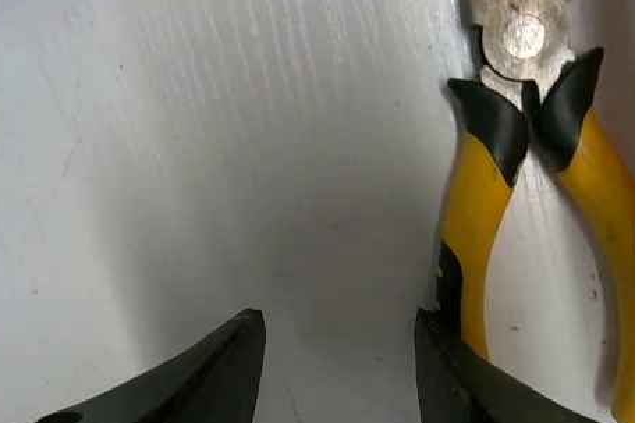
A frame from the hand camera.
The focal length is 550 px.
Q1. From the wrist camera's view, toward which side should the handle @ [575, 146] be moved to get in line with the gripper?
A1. left

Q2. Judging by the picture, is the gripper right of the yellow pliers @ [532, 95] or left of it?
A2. left

